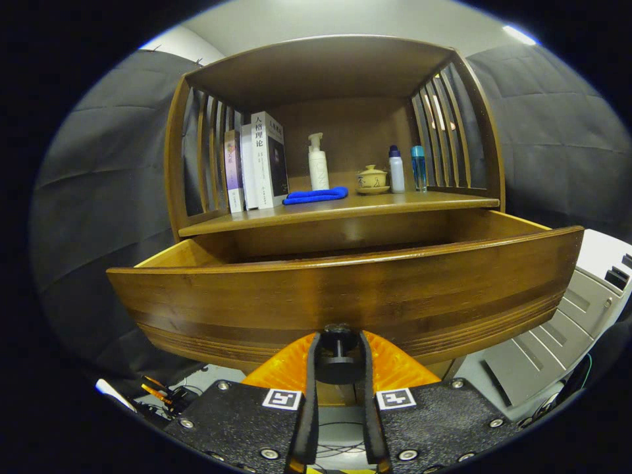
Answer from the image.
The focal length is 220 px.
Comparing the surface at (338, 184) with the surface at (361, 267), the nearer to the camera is the surface at (361, 267).
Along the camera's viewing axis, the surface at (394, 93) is 48 cm out.
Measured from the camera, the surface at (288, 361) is 10 cm away.
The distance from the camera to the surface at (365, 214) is 28 cm.
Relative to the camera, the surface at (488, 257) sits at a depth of 11 cm.
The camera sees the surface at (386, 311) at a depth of 13 cm.
